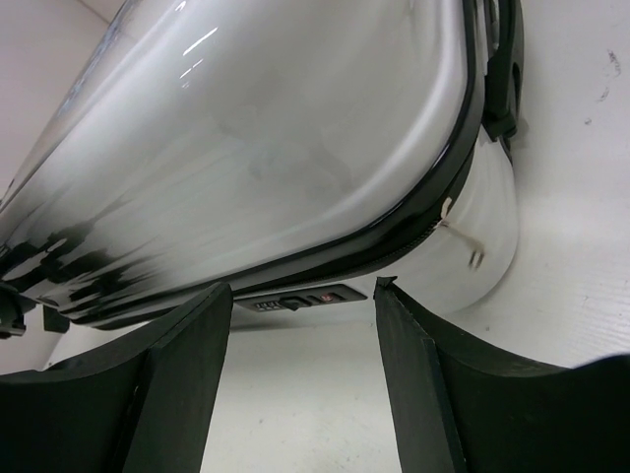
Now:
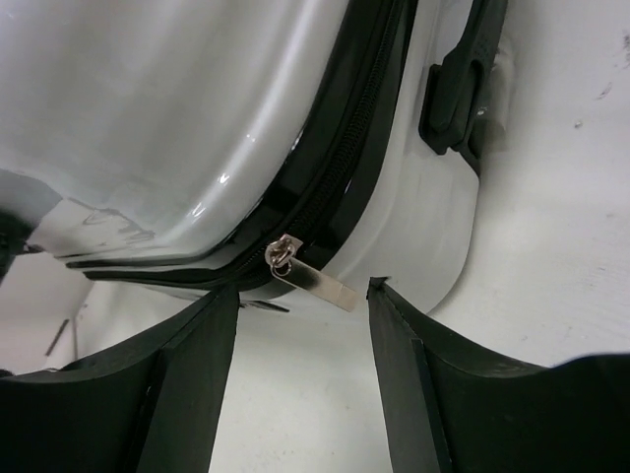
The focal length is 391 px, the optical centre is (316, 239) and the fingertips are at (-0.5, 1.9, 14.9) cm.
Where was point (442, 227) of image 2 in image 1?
[504, 207]
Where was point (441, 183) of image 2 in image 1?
[498, 167]
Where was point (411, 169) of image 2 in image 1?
[480, 152]
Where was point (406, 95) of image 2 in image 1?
[482, 79]
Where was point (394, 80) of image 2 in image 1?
[478, 64]
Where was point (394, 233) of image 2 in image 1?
[477, 207]
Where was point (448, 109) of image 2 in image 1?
[504, 98]
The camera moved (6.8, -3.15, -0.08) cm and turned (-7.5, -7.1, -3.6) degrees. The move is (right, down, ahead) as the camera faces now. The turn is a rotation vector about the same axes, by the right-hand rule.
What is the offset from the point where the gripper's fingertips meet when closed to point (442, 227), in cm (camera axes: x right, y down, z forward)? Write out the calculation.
Same point in image 1: (504, 207)
Lens distortion: small
Corrected for the turn = (504, 207) rotated by (7.5, 7.1, 3.6) degrees = (576, 165)
Shift in x = 576 - 442 = 134 px
Pixels from centre = 576 - 316 = 260 px
Depth = (focal length * move right - pixels from centre * move ahead) / shift = (391 * 6.8 - 260 * (-0.08)) / 134 = (2658.8 - (-20.8)) / 134 = 2679.6 / 134 = 20.0 cm
Right of the camera = (x - centre x) * depth / focal length = (442 - 316) * 20.0 / 391 = 6.4 cm
Down from the camera = (y - centre y) * depth / focal length = (227 - 239) * 20.0 / 391 = -0.6 cm
From the fingertips = (right, down, depth) - fingertips = (6.4, -0.6, 20.0) - (-0.5, 1.9, 14.9) = (6.9, -2.5, 5.1) cm
Between the fingers? no
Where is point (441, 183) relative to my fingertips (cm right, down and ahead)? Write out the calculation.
Same point in image 1: (498, 167)
Lens distortion: small
Corrected for the turn = (498, 167) rotated by (7.5, 7.1, 3.6) degrees = (575, 120)
Shift in x = 575 - 441 = 134 px
Pixels from centre = 575 - 316 = 259 px
Depth = (focal length * move right - pixels from centre * move ahead) / shift = (391 * 6.8 - 259 * (-0.08)) / 134 = (2658.8 - (-20.72)) / 134 = 2679.52 / 134 = 20.0 cm
Right of the camera = (x - centre x) * depth / focal length = (441 - 316) * 20.0 / 391 = 6.4 cm
Down from the camera = (y - centre y) * depth / focal length = (183 - 239) * 20.0 / 391 = -2.9 cm
From the fingertips = (right, down, depth) - fingertips = (6.4, -2.9, 20.0) - (-0.5, 1.9, 14.9) = (6.9, -4.8, 5.1) cm
Between the fingers? no
